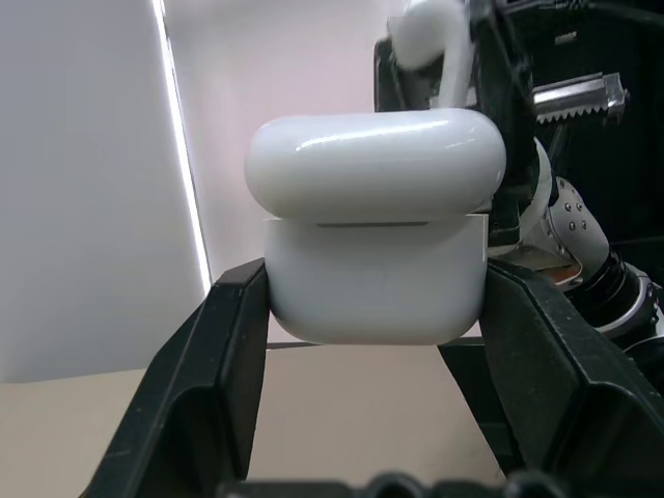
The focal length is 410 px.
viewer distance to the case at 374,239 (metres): 0.087
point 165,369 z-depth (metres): 0.062
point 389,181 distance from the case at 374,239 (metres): 0.018
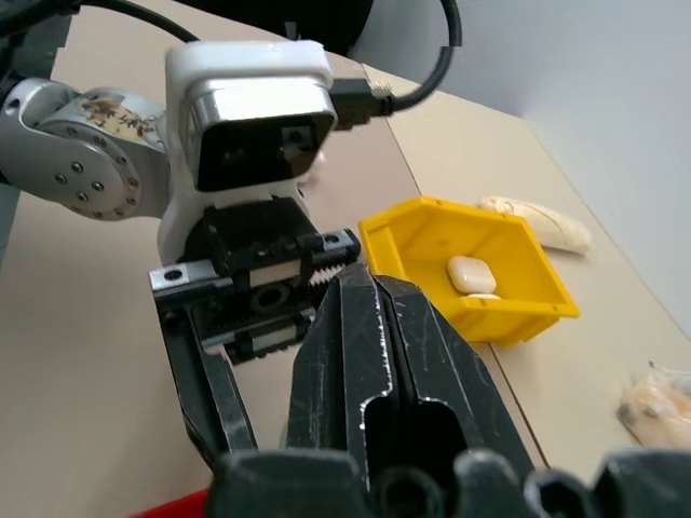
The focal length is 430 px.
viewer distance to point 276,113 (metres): 0.113
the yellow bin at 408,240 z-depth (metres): 0.409
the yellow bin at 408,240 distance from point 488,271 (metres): 0.101
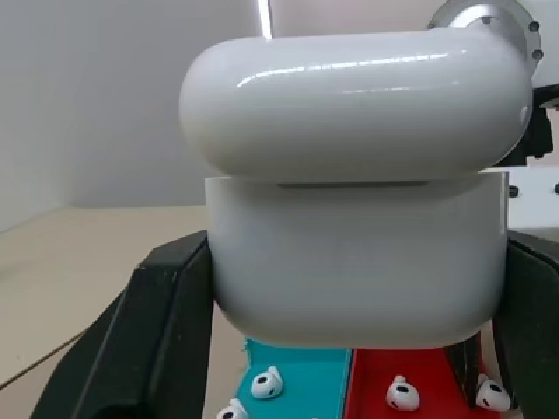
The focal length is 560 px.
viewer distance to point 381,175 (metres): 0.079
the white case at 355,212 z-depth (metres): 0.086
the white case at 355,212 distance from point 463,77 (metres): 0.026
